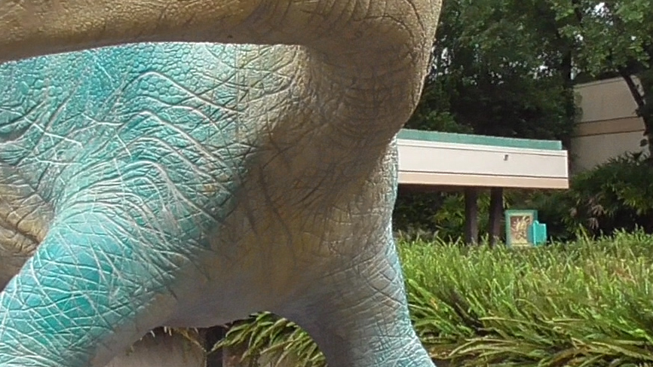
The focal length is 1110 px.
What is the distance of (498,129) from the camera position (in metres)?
21.9

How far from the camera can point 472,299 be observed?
4.50 metres

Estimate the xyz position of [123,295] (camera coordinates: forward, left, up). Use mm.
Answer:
(1673, 305, -168)

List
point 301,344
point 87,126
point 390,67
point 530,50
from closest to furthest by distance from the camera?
point 390,67 → point 87,126 → point 301,344 → point 530,50

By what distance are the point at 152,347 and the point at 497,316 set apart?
7.34 feet

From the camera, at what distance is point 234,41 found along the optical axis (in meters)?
1.34

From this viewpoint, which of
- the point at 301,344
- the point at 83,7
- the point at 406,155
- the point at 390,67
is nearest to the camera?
the point at 83,7

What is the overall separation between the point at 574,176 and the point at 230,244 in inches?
766

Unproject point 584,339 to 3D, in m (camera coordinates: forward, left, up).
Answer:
(3.81, -0.86, -0.52)

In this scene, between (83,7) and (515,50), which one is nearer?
(83,7)

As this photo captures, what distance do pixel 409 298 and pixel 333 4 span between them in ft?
11.6

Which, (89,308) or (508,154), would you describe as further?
(508,154)

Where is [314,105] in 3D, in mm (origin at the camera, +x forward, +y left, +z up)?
(1603, 18, 112)

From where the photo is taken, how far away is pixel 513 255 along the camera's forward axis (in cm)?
719

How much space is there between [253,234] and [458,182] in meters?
12.3

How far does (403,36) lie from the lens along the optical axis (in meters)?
1.39

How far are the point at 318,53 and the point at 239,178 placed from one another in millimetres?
285

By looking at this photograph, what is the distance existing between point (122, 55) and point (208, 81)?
0.64ft

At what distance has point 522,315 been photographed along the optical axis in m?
4.19

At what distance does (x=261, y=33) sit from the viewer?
4.35 feet

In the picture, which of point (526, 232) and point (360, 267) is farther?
point (526, 232)

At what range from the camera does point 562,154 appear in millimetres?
15966

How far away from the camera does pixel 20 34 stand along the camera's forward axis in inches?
48.0
